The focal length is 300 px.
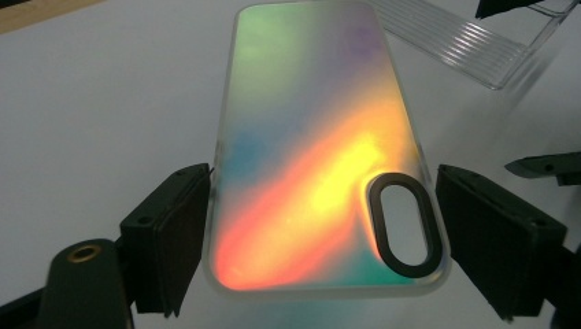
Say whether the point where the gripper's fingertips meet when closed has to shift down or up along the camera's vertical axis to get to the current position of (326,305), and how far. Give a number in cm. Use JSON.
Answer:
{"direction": "down", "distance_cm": 7.0}

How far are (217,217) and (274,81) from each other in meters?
0.051

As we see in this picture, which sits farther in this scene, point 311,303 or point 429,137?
point 429,137

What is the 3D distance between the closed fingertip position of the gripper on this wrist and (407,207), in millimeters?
111

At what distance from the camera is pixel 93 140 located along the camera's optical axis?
215 millimetres

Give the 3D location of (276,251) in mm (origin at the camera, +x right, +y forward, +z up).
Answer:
(-3, 75, -22)

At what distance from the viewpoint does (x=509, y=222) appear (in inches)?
2.53

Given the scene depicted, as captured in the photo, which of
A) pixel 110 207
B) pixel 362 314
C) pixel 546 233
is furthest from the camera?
pixel 110 207

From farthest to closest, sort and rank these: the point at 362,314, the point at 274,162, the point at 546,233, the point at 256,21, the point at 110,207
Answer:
the point at 110,207 → the point at 362,314 → the point at 256,21 → the point at 274,162 → the point at 546,233

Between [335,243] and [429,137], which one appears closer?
[335,243]

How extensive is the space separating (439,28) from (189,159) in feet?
0.996

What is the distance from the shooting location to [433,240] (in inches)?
3.01

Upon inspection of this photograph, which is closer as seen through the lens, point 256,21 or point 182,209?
point 182,209

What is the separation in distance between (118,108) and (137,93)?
2.1 centimetres

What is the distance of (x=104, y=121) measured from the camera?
226 millimetres

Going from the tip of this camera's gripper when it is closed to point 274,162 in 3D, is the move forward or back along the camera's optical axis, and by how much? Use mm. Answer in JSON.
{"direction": "back", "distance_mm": 25}

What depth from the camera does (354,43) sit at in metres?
0.121

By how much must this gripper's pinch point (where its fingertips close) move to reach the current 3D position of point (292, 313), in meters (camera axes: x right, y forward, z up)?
(-0.009, 0.045, -0.073)

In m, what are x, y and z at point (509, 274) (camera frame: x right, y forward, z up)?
(0.049, 0.065, -0.025)

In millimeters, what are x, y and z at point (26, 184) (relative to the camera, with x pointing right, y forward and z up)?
(-171, 192, -13)

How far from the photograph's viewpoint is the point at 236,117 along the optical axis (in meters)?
0.097

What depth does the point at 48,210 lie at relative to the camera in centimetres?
18.2

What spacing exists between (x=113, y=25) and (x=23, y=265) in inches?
9.49

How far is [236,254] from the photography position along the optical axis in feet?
0.246

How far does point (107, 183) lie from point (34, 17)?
27.9cm

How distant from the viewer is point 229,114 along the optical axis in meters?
0.098

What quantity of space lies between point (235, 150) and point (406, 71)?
244 millimetres
